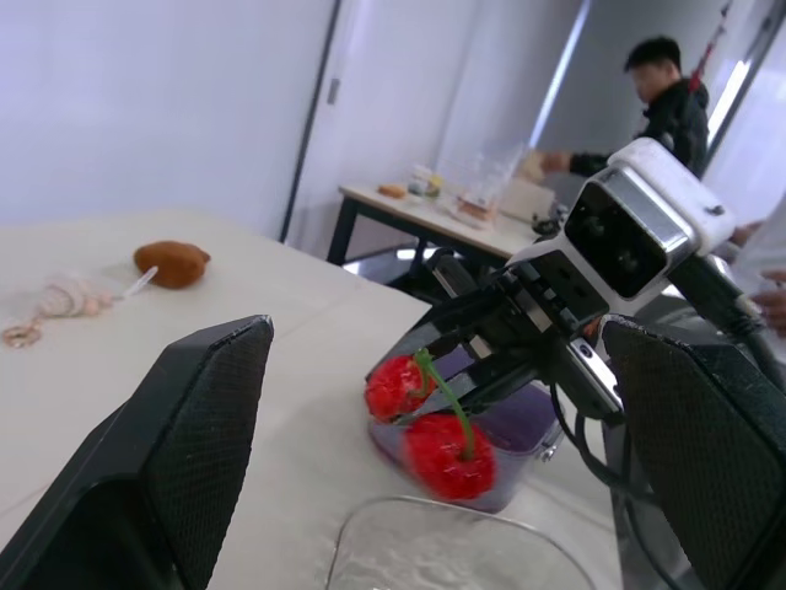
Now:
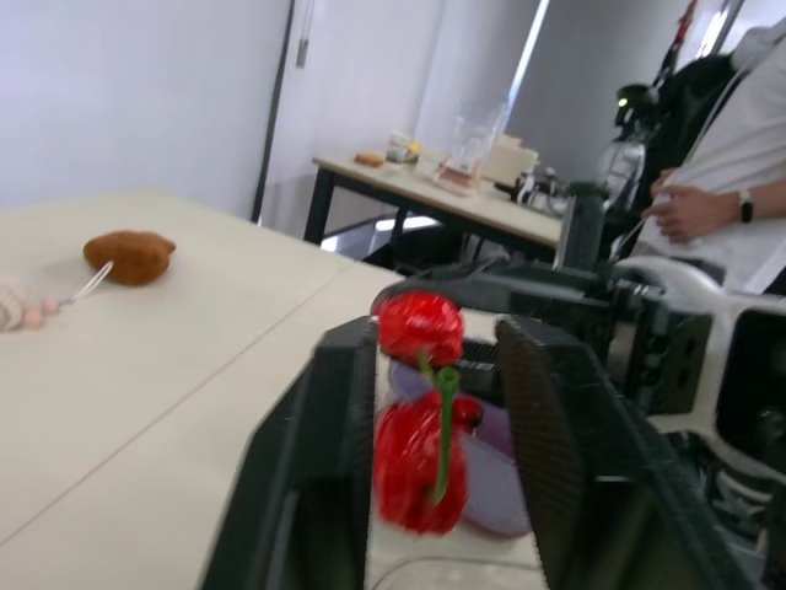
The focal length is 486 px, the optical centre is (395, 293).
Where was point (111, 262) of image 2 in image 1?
[155, 267]
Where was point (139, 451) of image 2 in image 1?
hidden
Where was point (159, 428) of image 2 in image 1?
hidden
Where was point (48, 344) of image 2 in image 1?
[103, 330]
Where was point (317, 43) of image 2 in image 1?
[348, 83]
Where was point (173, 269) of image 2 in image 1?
[207, 277]
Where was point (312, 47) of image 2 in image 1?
[344, 86]
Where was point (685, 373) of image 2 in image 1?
moved
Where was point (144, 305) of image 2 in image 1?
[182, 304]
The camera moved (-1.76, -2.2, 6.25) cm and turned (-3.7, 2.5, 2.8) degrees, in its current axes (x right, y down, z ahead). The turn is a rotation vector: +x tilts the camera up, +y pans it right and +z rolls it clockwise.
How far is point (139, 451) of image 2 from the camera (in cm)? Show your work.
Same point in image 1: hidden, so can't triangulate
Estimated depth: about 32.4 cm
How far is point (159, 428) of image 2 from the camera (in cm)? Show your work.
Same point in image 1: hidden, so can't triangulate
Estimated depth: about 34.6 cm
